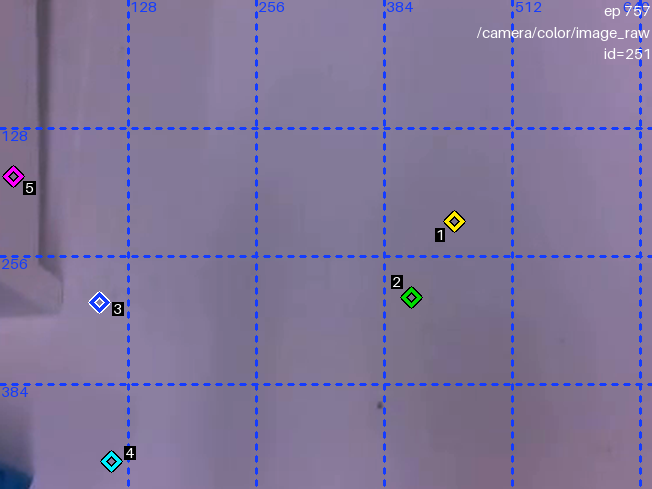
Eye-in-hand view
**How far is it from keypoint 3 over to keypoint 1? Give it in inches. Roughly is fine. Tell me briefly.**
Looks like 5 inches.

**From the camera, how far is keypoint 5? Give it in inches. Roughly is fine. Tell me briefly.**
The camera is 13 inches from keypoint 5.

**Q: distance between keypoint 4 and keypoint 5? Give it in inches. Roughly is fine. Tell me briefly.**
The distance is about 4 inches.

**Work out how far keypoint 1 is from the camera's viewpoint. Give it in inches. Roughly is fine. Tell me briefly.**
It's about 14 inches away.

